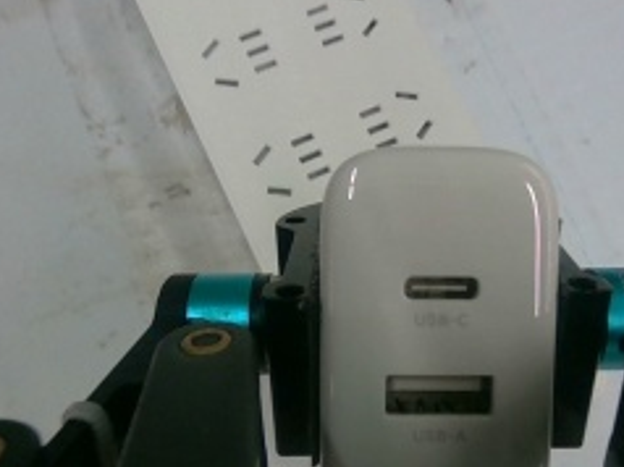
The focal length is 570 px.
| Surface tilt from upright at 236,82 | 89 deg |
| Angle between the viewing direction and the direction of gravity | 16 deg |
